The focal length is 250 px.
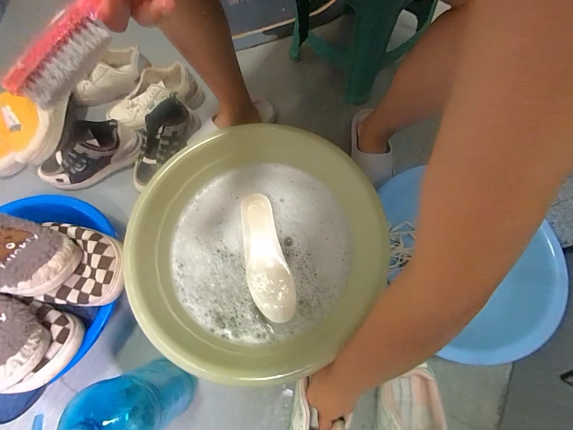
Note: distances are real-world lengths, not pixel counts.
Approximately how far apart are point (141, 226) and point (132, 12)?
1.006ft

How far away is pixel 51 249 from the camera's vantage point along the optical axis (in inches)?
15.09

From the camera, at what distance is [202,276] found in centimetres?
45.1

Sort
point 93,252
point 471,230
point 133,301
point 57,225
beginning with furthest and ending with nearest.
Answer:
point 57,225, point 93,252, point 133,301, point 471,230

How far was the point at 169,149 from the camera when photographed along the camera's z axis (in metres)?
0.568

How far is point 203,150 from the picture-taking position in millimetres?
467

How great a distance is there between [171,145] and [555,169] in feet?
1.993

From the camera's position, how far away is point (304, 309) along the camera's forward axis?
0.428 m

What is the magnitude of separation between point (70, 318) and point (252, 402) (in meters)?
0.336

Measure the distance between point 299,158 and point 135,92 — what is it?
462 millimetres

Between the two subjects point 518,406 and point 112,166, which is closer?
point 518,406

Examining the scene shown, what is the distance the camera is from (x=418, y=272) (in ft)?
0.696

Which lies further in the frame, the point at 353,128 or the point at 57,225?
the point at 353,128

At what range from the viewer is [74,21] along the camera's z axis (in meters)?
0.173

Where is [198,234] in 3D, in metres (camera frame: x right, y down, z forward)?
(-0.168, 0.038, 0.480)

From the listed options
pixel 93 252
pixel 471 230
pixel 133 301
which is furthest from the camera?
pixel 93 252

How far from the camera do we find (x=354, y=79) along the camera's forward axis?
0.607 metres

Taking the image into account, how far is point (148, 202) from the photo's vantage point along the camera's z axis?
16.91 inches

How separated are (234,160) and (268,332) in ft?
1.043

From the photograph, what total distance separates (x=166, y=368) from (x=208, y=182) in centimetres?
33.3

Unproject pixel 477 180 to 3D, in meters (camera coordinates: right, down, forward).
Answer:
(0.115, -0.021, 0.151)

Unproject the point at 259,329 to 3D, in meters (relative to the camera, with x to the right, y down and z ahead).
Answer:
(-0.045, 0.192, 0.422)

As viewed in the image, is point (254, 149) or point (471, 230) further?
point (254, 149)
